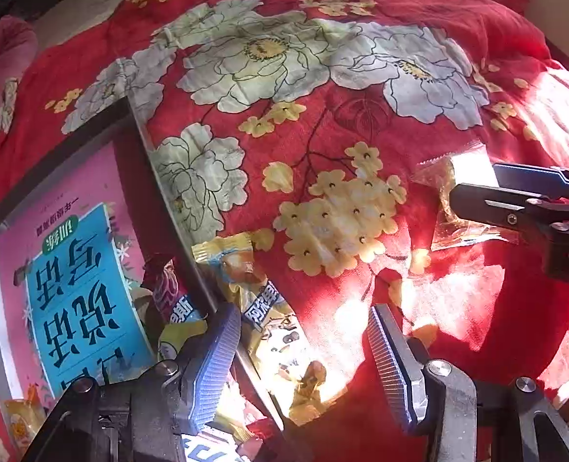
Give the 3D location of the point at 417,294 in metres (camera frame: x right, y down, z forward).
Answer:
(0.076, 0.037, 0.158)

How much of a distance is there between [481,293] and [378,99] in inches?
5.94

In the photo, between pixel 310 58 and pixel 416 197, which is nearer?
pixel 416 197

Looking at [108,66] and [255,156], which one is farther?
[108,66]

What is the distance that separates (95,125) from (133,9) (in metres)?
0.36

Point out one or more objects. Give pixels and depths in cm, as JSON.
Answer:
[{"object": "yellow snack packet", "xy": [263, 312], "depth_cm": 15.4}, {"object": "grey metal tray", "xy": [152, 161], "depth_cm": 18.3}]

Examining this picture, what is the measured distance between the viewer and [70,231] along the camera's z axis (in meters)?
0.21

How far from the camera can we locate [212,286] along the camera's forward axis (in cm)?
15.1

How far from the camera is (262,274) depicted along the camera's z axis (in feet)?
0.55

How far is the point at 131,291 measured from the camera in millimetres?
181

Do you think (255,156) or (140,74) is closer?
(255,156)

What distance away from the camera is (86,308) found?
18.0 centimetres

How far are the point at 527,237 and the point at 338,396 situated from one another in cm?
12.4

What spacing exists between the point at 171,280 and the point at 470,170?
183 mm

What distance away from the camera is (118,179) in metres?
0.22

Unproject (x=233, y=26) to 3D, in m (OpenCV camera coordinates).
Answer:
(-0.062, -0.230, 0.281)

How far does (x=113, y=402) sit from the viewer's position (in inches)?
2.59

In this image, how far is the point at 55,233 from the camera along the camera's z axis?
21.0cm
